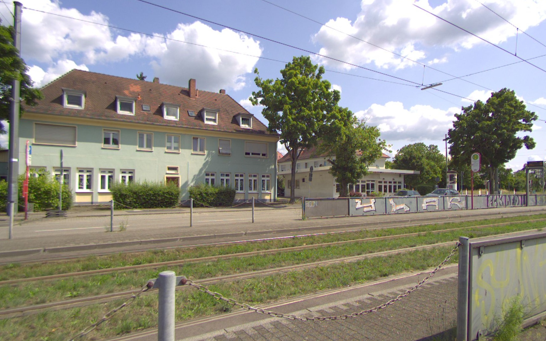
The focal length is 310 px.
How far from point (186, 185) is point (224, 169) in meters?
3.71

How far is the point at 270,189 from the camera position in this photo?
30181mm

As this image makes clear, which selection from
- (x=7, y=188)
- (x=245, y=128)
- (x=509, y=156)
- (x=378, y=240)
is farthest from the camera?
(x=509, y=156)

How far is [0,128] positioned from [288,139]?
18855 mm

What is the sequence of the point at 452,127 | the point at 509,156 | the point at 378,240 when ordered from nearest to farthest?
the point at 378,240, the point at 509,156, the point at 452,127

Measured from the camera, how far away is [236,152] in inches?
1123

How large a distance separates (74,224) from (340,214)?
11476 millimetres

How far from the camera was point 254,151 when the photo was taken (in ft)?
97.5

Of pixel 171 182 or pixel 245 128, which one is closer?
pixel 171 182

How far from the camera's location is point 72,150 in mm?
22133

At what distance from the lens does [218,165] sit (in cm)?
2758

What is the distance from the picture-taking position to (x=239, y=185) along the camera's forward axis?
2874 centimetres

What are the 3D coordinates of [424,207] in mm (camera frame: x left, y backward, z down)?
(-8604, -17466, 1988)

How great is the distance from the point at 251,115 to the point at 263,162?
17.5 ft

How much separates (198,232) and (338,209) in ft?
23.8

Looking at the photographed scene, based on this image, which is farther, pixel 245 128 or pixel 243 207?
pixel 245 128

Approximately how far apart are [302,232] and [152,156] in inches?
727

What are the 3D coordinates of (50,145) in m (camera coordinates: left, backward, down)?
(15.53, -21.50, -1.65)

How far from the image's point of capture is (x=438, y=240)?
28.6 ft

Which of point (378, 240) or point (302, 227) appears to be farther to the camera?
point (302, 227)

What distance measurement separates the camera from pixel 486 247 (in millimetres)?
7819

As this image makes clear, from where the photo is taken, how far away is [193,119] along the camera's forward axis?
27.7 metres

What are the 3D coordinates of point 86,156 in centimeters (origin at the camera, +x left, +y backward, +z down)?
(1365, -2254, -99)
